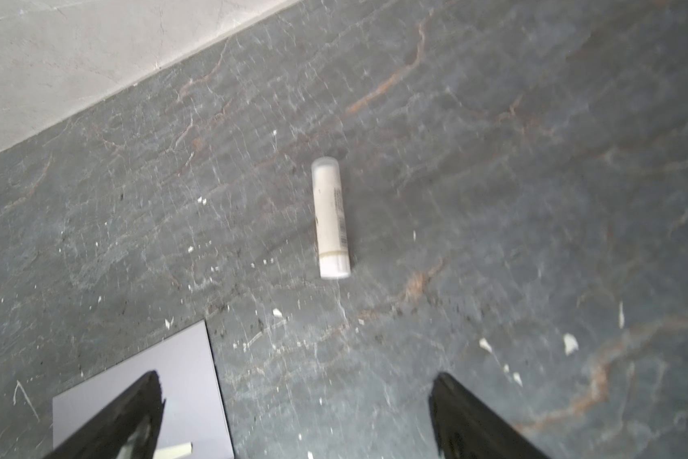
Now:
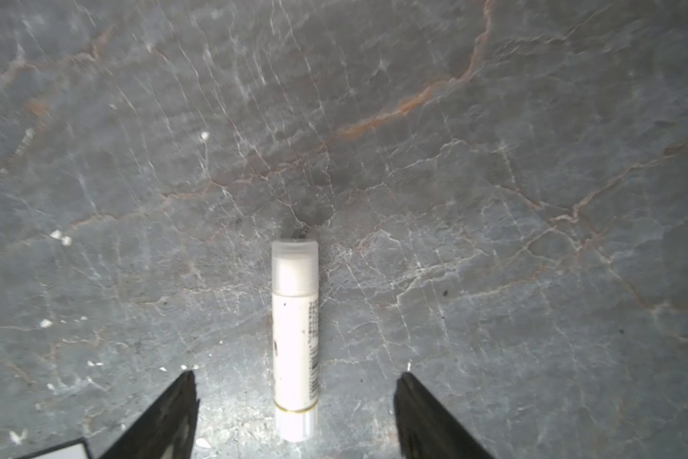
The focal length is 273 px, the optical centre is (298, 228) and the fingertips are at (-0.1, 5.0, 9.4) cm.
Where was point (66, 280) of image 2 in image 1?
[203, 222]
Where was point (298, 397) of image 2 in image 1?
[332, 244]
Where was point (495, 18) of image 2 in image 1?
[426, 33]
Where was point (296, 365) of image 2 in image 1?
[329, 223]
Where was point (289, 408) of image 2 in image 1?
[326, 252]
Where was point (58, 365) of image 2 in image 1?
[195, 272]
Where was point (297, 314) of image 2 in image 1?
[327, 194]
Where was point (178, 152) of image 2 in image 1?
[261, 143]
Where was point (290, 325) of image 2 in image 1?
[323, 201]
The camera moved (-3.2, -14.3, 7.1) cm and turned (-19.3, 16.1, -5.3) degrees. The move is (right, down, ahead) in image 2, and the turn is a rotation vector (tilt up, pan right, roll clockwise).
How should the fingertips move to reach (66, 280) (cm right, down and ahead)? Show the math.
Same point in image 1: (203, 222)
Lens distortion: small
Corrected for the turn = (203, 222) rotated by (19.3, -16.1, 5.3) degrees = (98, 100)
Shift in y = 100 - 280 = -180 px
Pixels from centre = 100 - 228 = -128 px
Depth = (focal length * move down - pixels from centre * move ahead) / shift = (273 * (-14.3) - (-128) * 7.1) / (-180) = (-3903.9 - (-908.8)) / (-180) = -2995.1 / (-180) = 16.6 cm
Right of the camera ~ -14.1 cm
Down from the camera ~ 3.0 cm
Offset = (right, down, depth) - fingertips = (-14.1, 3.0, 16.6) - (-0.1, 5.0, 9.4) = (-14.0, -2.0, 7.2) cm
Would closing now pinch that exact spot? no
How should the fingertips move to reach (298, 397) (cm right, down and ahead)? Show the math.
Same point in image 1: (332, 244)
Lens distortion: small
Corrected for the turn = (332, 244) rotated by (19.3, -16.1, 5.3) degrees = (257, 149)
Shift in y = 149 - 397 = -248 px
Pixels from centre = 149 - 228 = -79 px
Depth = (focal length * move down - pixels from centre * move ahead) / shift = (273 * (-14.3) - (-79) * 7.1) / (-248) = (-3903.9 - (-560.9)) / (-248) = -3343 / (-248) = 13.5 cm
Right of the camera ~ 0.0 cm
Down from the camera ~ 7.9 cm
Offset = (right, down, depth) - fingertips = (0.0, 7.9, 13.5) - (-0.1, 5.0, 9.4) = (0.1, 2.9, 4.1) cm
Would closing now pinch that exact spot? no
